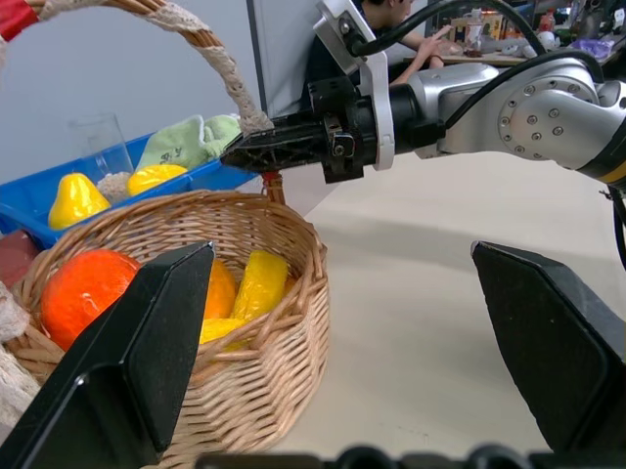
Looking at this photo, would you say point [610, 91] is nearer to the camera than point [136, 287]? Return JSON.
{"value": false}
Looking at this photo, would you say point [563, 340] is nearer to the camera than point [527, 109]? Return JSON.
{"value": true}
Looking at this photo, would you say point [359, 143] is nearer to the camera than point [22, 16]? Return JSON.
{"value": false}
